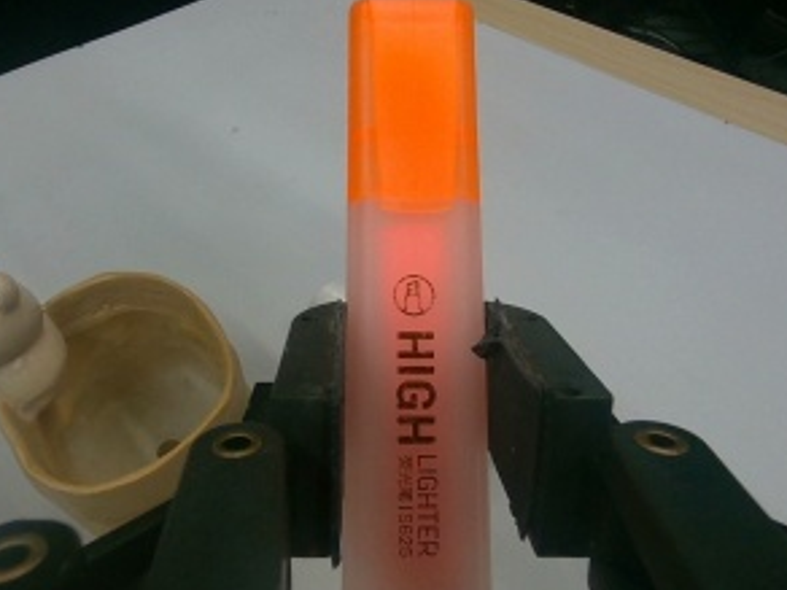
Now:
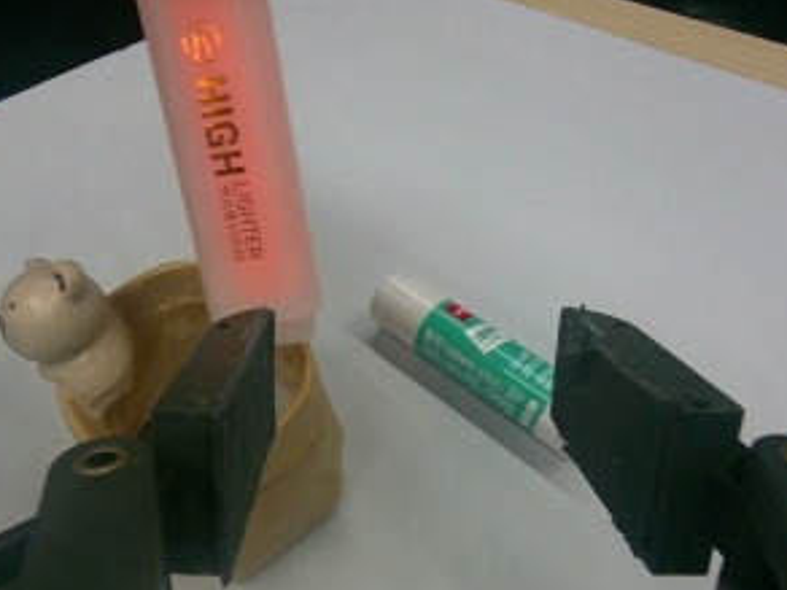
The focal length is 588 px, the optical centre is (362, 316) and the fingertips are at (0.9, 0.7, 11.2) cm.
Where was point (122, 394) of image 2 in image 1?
[54, 398]
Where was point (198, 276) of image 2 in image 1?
[134, 285]
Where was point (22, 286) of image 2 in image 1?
out of view
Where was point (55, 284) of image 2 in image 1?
out of view
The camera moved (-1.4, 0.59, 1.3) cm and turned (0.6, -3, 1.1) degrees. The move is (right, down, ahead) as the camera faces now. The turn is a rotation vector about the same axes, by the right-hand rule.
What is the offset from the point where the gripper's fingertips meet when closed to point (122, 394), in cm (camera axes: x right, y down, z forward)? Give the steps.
Same point in image 1: (54, 398)
Lens distortion: small
With the camera's turn undone = (54, 398) rotated by (-0.6, 3, -1.1) degrees = (93, 408)
Shift in x = 93 − 122 = -29 px
Pixels from centre = 93 − 362 = -269 px
Depth = (focal length × move right − pixels from centre × move ahead) / shift = (588 × (-1.4) − (-269) × 1.3) / (-29) = (-823.2 − (-349.7)) / (-29) = -473.5 / (-29) = 16.3 cm
Right of the camera = (x − centre x) × depth / focal length = (122 − 362) × 16.3 / 588 = -6.7 cm
Down from the camera = (y − centre y) × depth / focal length = (394 − 316) × 16.3 / 588 = 2.2 cm
From the fingertips = (right, down, depth) − fingertips = (-6.7, 2.2, 16.3) − (0.9, 0.7, 11.2) = (-7.6, 1.5, 5.1) cm
If I closed now, would that point be between the fingertips? no
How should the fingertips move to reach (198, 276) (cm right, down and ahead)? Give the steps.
Same point in image 1: (134, 285)
Lens distortion: small
With the camera's turn undone = (134, 285) rotated by (-0.6, 3, -1.1) degrees = (168, 296)
Shift in x = 168 − 198 = -30 px
Pixels from centre = 168 − 362 = -194 px
Depth = (focal length × move right − pixels from centre × move ahead) / shift = (588 × (-1.4) − (-194) × 1.3) / (-30) = (-823.2 − (-252.2)) / (-30) = -571 / (-30) = 19.0 cm
Right of the camera = (x − centre x) × depth / focal length = (198 − 362) × 19.0 / 588 = -5.3 cm
Down from the camera = (y − centre y) × depth / focal length = (276 − 316) × 19.0 / 588 = -1.3 cm
From the fingertips = (right, down, depth) − fingertips = (-5.3, -1.3, 19.0) − (0.9, 0.7, 11.2) = (-6.2, -2.0, 7.8) cm
If I closed now, would that point be between the fingertips? no
